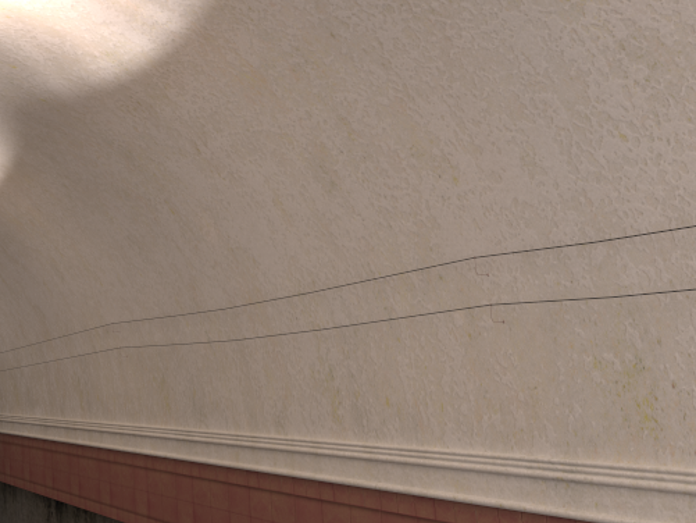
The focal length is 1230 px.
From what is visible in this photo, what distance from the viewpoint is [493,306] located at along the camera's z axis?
5.98 metres

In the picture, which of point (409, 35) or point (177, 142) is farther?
point (177, 142)

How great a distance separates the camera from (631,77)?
459cm

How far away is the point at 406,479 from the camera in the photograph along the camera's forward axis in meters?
6.95

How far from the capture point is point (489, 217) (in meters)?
5.75

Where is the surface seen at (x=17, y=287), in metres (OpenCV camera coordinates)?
(-3.76, 0.30, 13.77)

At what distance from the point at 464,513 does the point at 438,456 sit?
33 cm

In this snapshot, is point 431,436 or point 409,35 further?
point 431,436

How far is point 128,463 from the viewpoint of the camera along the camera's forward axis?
38.1 feet

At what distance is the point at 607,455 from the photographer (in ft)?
17.8

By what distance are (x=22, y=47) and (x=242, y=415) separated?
3.12 meters

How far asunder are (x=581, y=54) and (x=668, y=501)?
182cm

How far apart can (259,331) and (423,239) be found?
2472 mm

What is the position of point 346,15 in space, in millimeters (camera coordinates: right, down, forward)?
(-6, -1107, 5543)

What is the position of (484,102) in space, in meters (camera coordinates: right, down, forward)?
(0.58, -0.68, 5.32)

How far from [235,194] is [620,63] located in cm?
363

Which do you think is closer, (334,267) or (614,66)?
(614,66)

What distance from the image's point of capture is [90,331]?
476 inches

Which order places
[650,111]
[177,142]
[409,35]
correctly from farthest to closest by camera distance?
[177,142]
[409,35]
[650,111]

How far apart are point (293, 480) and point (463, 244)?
291 cm

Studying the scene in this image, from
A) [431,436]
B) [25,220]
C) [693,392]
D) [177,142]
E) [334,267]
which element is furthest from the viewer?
[25,220]

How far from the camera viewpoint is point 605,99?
476 centimetres

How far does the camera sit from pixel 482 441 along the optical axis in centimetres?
628
